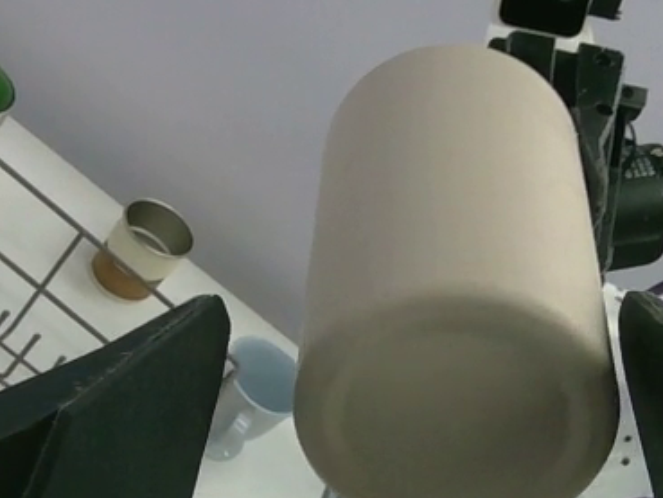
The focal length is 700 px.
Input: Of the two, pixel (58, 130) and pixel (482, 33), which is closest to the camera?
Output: pixel (482, 33)
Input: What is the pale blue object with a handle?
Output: It is a light blue mug.
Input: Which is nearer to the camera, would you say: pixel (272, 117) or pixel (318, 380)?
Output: The closer one is pixel (318, 380).
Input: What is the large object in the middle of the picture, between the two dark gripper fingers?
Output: A plain beige cup
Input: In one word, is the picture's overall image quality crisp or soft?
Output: Soft
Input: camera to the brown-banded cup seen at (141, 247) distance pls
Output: 69.5 cm, roughly.
